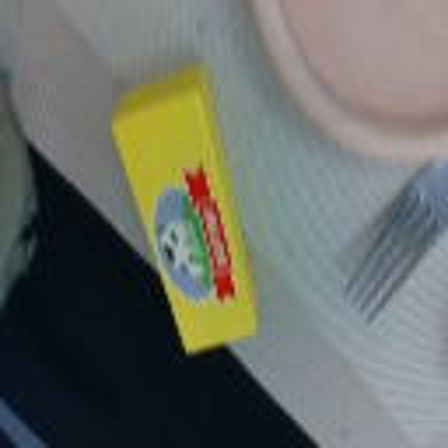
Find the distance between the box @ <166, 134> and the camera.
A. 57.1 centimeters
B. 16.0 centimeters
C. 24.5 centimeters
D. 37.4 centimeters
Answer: B. 16.0 centimeters
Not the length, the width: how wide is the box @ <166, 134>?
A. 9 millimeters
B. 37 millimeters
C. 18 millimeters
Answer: B. 37 millimeters
